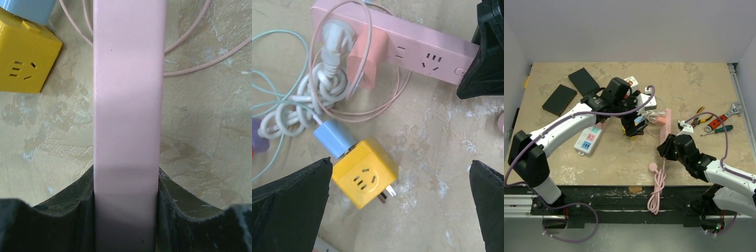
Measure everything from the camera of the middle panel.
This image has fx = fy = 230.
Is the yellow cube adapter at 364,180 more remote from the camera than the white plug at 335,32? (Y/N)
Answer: Y
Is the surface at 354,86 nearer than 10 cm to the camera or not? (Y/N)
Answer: N
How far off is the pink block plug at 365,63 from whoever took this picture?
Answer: 21.0 cm
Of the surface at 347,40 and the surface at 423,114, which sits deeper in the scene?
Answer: The surface at 423,114
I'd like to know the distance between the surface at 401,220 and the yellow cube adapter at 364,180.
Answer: 10.1 cm
